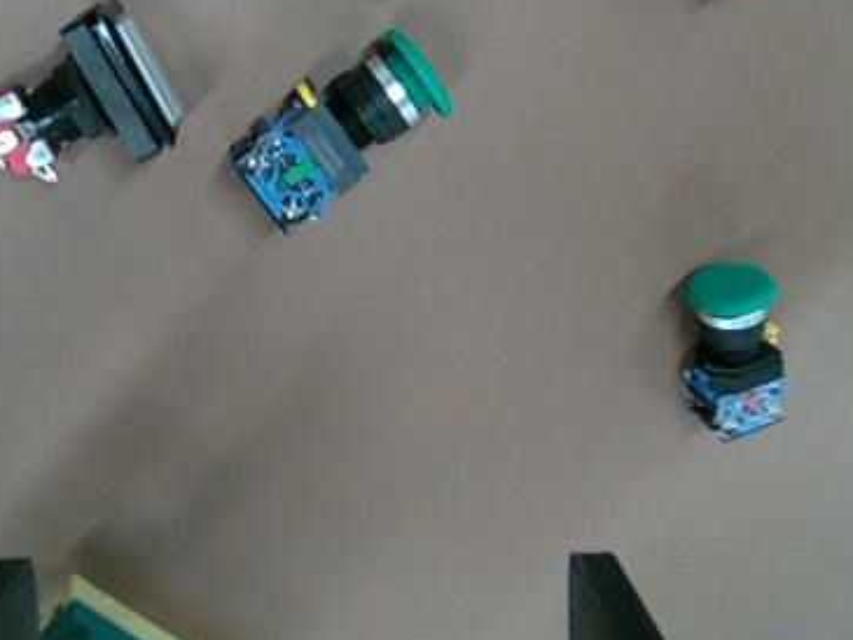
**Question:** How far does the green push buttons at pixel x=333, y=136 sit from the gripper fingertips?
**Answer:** 0.184m

